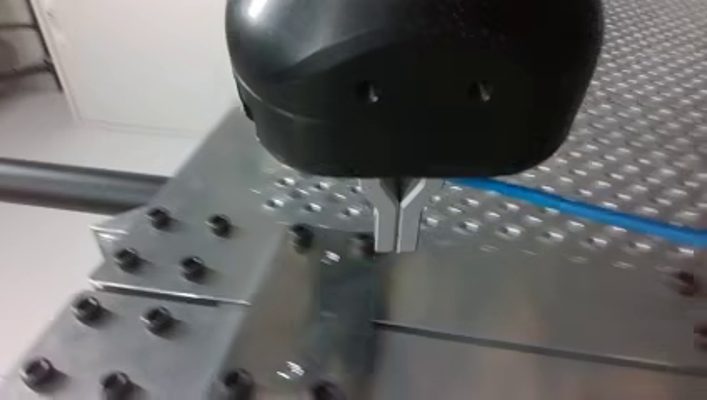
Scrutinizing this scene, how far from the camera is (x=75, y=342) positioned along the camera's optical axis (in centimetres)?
19.3

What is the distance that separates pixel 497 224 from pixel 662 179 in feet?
0.361

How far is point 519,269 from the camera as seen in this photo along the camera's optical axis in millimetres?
228

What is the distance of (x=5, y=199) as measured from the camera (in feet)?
1.082

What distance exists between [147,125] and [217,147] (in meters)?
1.449

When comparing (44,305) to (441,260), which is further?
(44,305)

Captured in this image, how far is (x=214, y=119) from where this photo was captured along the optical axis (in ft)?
5.094

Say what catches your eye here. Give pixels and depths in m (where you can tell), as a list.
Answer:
- bolted metal plate (169, 275): 0.220 m
- cable (586, 207)

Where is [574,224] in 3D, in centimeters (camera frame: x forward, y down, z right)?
(25.4, 0.4, 10.8)

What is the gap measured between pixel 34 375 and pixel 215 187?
0.409 feet

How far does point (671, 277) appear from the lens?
22.5 cm

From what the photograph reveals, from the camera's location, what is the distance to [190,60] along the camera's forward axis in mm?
1444

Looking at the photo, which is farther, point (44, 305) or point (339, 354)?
point (44, 305)

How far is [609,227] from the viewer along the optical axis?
25.2 cm

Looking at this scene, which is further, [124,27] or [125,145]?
[125,145]

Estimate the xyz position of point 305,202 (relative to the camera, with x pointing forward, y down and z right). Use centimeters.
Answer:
(26.3, -0.7, -2.8)

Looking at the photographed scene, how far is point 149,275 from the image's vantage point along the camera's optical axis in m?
0.220

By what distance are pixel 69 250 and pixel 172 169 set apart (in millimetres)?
373
